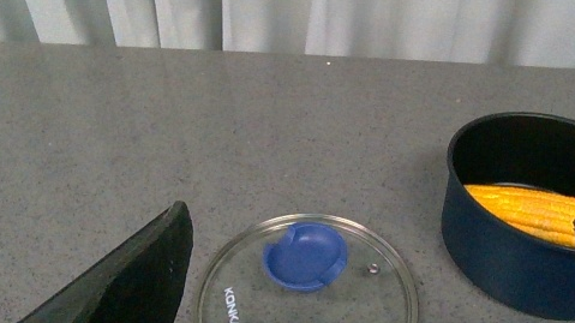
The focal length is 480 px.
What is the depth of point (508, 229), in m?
0.32
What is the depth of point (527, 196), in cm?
39.4
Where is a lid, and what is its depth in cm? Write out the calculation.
Location: (306, 306)
Opposite edges: (195, 307), (418, 307)
Size in the image = 418 − 195 = 223 px
Actual size ≈ 16.4 cm
Depth = focal length × actual size / size in the image = 480 × 16.4 / 223 = 35.3 cm
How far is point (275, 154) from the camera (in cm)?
52.3
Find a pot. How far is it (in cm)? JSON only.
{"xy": [516, 257], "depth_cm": 32.7}
